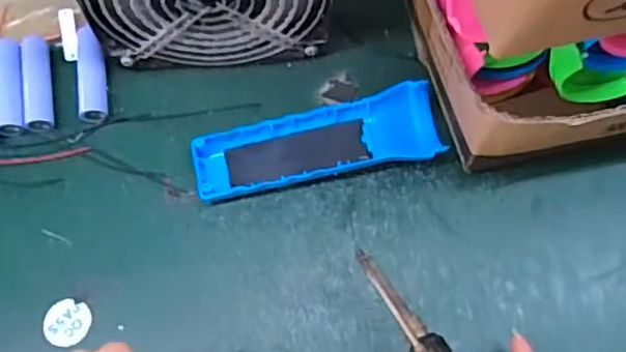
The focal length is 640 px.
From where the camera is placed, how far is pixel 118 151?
0.421m

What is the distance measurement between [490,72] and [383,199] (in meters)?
0.103

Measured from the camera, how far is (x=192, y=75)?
1.438 feet

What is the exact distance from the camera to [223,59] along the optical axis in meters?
0.430

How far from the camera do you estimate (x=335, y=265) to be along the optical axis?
393mm

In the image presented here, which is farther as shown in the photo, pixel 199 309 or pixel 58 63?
pixel 58 63

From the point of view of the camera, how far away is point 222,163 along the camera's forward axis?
0.414m

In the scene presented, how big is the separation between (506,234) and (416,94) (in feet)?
0.344

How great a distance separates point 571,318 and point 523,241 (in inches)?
2.06

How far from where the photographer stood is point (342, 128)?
413 millimetres

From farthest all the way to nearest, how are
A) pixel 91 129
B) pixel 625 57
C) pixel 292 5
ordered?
pixel 91 129 → pixel 292 5 → pixel 625 57

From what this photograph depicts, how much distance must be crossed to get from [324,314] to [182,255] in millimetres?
95

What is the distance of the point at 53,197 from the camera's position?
411 millimetres

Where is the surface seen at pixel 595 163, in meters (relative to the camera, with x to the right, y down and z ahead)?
(0.186, -0.009, 0.422)

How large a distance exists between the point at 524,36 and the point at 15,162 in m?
0.326

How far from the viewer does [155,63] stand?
438 mm

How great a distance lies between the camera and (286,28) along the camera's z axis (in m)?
0.402

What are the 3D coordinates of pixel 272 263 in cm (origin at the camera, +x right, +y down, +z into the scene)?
(-2.5, 5.4, 39.4)

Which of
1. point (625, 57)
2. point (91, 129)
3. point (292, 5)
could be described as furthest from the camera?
point (91, 129)

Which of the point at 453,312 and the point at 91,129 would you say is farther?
the point at 91,129

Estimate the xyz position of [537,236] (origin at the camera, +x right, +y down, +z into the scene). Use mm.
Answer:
(140, 38, 400)

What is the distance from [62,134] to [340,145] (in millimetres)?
184

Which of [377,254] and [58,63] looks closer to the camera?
[377,254]
